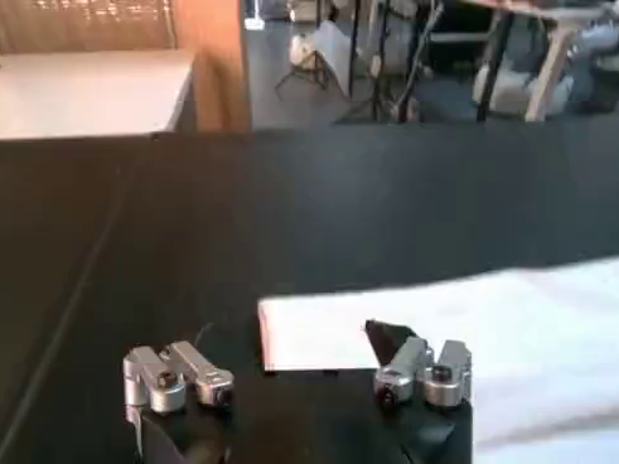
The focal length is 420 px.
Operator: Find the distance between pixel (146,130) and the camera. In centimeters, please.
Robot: 62.9 centimeters
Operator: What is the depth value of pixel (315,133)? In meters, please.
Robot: 0.625 meters
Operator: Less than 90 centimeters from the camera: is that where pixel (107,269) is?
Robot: yes
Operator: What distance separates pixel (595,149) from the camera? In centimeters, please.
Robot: 60.1 centimeters
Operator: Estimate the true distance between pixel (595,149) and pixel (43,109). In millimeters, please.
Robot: 887 millimeters
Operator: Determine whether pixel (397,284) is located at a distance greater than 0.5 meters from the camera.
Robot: no
